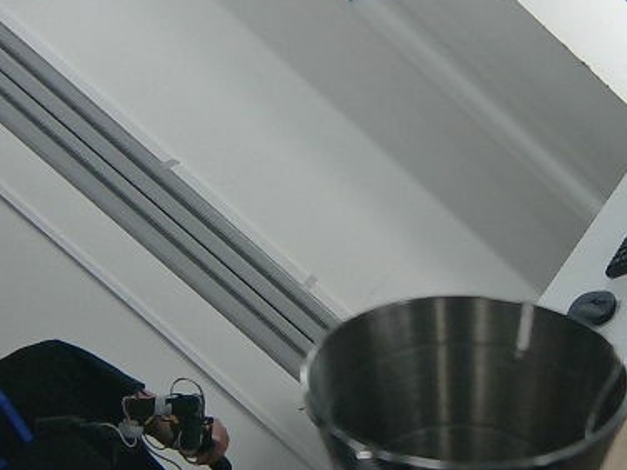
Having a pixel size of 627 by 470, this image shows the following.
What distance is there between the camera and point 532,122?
2.61m

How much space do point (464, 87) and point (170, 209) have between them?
2071mm

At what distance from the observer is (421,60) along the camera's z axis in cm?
262.6

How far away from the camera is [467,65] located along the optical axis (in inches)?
102.99

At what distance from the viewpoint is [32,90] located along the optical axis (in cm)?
68.6

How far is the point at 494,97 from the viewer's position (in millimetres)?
2605

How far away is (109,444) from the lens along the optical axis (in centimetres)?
125.8

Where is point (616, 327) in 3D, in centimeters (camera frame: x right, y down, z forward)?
(45.7, 14.1, 113.7)

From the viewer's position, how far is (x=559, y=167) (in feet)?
8.50

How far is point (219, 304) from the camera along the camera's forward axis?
2.260 ft

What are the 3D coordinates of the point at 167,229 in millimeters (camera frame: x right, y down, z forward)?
(-125, -5, 687)

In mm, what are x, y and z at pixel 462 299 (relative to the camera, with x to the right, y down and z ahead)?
(39, 17, 201)

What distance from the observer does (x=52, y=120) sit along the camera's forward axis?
685mm

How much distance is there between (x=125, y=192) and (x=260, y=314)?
0.512 feet
